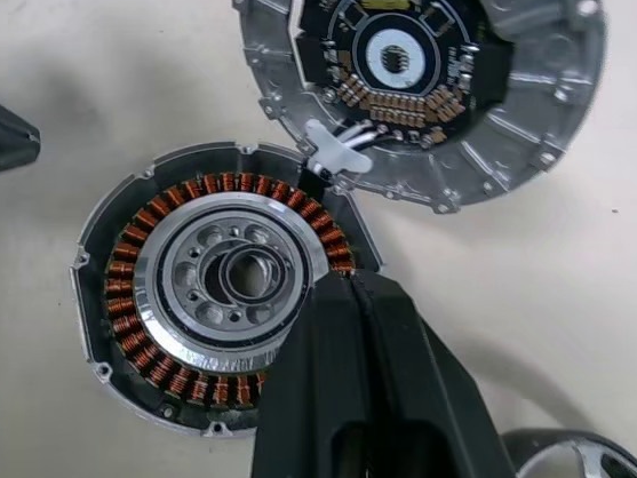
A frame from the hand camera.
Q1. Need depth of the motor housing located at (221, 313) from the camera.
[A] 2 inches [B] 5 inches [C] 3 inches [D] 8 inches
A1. B

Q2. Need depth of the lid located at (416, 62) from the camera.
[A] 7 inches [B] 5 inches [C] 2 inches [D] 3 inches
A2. B

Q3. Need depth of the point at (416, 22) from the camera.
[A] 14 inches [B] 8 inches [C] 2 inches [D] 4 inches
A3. D

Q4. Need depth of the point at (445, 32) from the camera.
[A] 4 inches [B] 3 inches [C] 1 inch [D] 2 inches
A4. A

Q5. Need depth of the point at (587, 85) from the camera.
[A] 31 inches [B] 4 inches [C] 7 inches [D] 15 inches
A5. B

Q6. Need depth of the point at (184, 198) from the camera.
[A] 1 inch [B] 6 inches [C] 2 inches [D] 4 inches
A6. B

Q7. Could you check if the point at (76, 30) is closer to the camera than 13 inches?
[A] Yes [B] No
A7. A

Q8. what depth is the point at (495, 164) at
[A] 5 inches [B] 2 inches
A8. A

